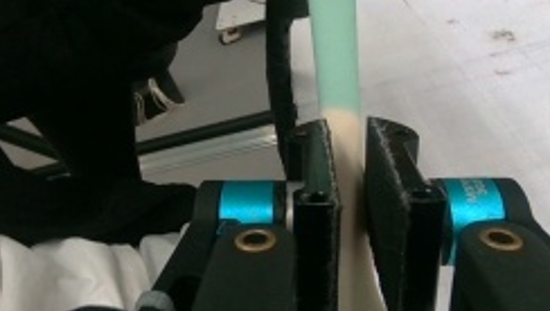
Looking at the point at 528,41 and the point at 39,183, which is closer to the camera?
the point at 528,41

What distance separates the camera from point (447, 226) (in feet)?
0.262

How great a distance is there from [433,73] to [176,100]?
1617 millimetres

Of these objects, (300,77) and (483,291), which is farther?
(300,77)

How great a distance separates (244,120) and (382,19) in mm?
1151

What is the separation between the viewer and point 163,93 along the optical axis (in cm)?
184.0

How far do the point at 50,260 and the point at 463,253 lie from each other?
31.1 cm

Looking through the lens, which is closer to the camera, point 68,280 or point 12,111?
point 68,280

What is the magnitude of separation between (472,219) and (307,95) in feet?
1.003

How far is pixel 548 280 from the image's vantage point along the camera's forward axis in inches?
2.34

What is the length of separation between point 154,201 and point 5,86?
14.5cm

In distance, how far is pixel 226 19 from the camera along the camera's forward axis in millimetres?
2199

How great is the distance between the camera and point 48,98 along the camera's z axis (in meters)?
0.411

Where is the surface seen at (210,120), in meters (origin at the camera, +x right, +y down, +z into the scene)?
(-0.222, -0.123, 1.724)

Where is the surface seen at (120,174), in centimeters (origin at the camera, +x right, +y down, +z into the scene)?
(-14.7, 1.8, 47.7)

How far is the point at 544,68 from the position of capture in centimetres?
32.4

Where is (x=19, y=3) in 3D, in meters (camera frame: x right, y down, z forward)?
(-0.179, -0.107, 0.348)

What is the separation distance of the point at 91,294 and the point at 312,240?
0.874ft

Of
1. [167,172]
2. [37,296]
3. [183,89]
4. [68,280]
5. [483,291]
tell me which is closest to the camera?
[483,291]

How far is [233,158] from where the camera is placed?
1.498 m

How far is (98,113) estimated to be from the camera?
0.440 metres

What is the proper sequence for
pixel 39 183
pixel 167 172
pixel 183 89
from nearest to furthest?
pixel 39 183 < pixel 167 172 < pixel 183 89

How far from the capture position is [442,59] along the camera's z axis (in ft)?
1.204
